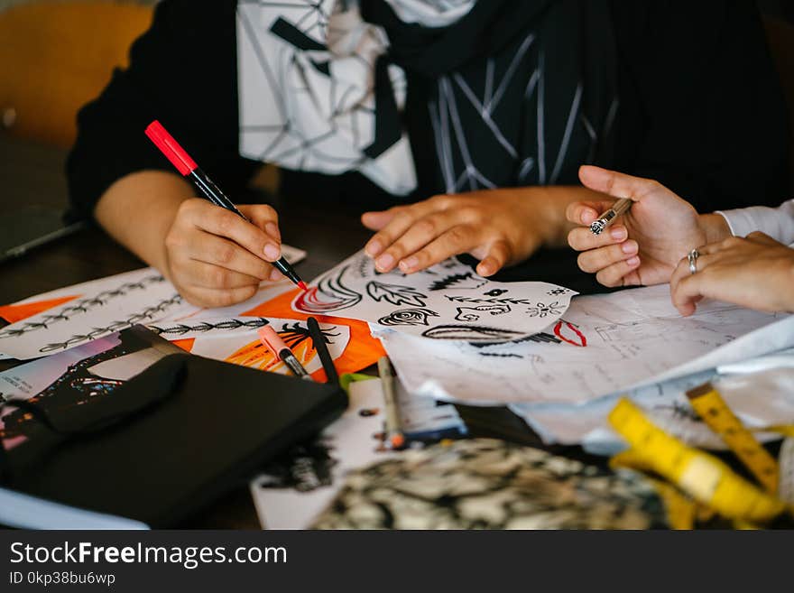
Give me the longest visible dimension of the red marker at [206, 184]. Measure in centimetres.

19.8 cm

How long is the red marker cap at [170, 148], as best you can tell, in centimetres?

5.5 cm

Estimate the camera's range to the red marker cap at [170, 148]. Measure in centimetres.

98.0 cm

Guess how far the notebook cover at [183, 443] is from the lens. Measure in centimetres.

74.8 cm

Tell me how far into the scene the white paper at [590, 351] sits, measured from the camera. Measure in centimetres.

86.2 cm

